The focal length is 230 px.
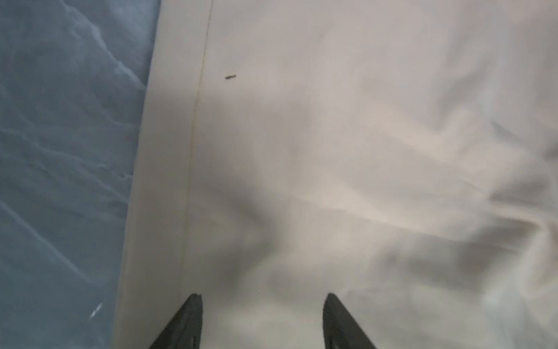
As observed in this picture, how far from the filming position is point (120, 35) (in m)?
0.101

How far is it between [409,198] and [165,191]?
0.138m

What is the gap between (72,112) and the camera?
3.72 inches

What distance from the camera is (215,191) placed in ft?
0.370

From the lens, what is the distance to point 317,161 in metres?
0.127

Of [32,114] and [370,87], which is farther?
[370,87]

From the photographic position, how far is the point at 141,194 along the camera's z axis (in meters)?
0.103

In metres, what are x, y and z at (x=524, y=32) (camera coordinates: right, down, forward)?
(0.181, -0.098, 0.184)

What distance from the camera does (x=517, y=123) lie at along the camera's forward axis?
6.98 inches

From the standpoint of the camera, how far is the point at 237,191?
116 mm

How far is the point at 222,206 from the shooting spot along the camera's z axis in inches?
4.48

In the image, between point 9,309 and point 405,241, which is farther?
point 405,241

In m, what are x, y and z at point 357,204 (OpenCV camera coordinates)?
(0.044, 0.016, 0.133)

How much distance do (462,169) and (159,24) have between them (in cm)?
19.4

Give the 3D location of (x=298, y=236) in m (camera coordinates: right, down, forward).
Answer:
(0.010, 0.032, 0.125)

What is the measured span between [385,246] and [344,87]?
0.294 feet

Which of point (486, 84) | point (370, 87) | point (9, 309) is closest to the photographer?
point (9, 309)

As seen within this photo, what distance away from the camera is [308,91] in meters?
0.126

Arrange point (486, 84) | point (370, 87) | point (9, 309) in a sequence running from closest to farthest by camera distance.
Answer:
1. point (9, 309)
2. point (370, 87)
3. point (486, 84)

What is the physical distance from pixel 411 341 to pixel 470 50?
0.181 metres

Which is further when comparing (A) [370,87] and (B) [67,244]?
(A) [370,87]

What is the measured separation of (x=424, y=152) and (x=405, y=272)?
0.228 feet

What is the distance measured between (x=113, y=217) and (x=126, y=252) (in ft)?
0.052
